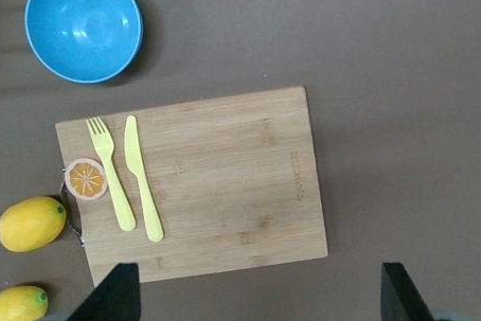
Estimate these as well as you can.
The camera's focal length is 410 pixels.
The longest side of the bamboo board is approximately 13.6 inches.
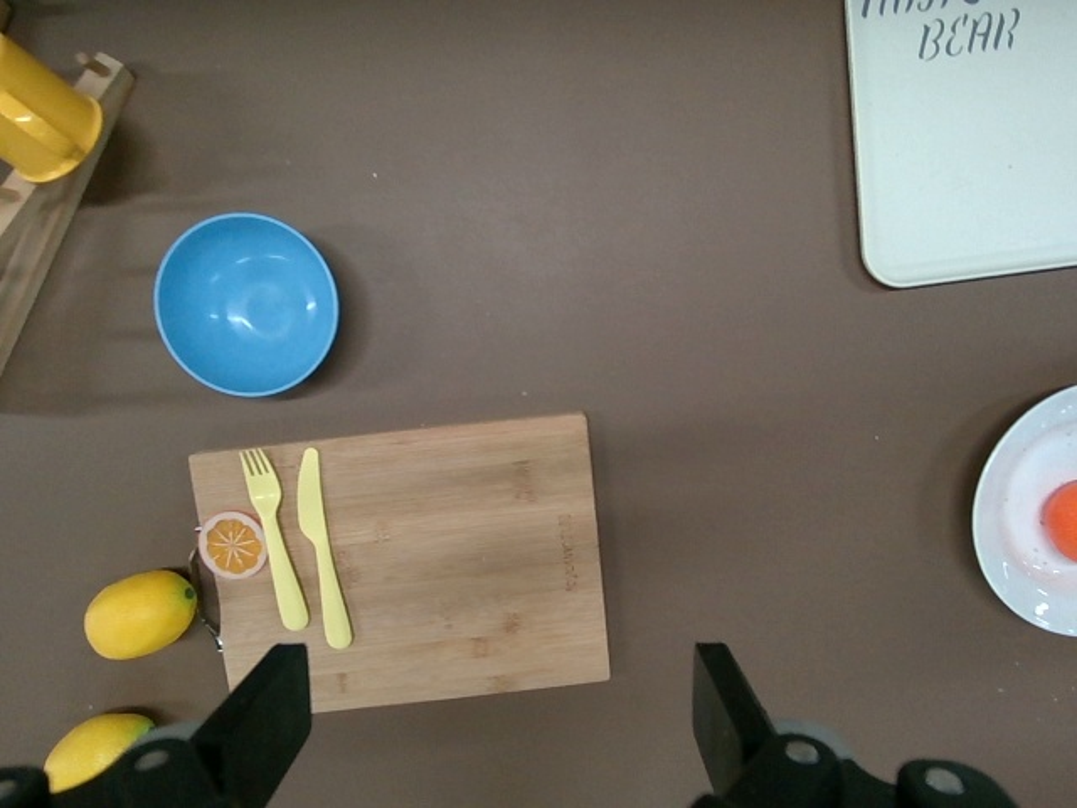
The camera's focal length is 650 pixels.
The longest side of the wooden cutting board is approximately 13.4 inches.
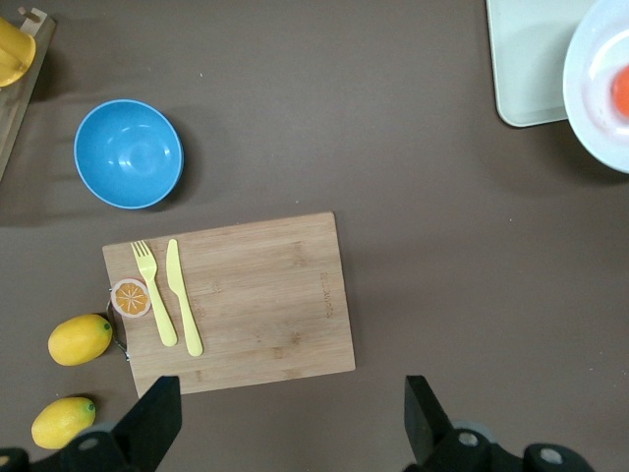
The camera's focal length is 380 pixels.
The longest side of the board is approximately 13.3 inches.
